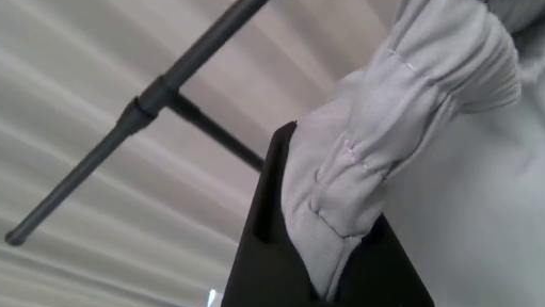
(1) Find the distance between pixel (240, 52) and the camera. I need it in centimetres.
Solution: 109.8
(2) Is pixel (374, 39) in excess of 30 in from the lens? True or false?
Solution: true
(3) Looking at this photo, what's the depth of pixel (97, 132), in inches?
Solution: 42.3
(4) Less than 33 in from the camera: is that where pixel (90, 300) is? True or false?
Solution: false
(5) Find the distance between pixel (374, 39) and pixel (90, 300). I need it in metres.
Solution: 1.688
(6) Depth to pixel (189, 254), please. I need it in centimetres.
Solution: 160.8
